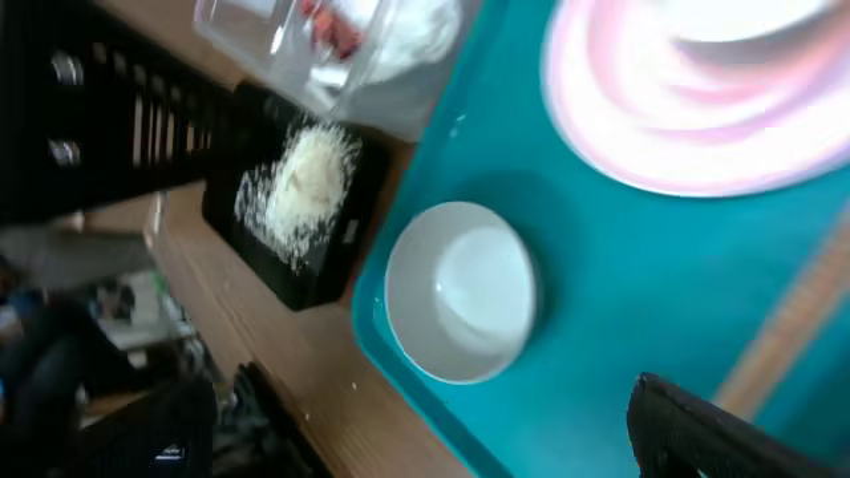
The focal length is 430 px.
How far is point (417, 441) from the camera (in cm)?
35.4
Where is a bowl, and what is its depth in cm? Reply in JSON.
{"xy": [461, 284], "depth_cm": 33.3}
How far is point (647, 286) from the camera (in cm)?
25.4
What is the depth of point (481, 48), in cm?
33.8
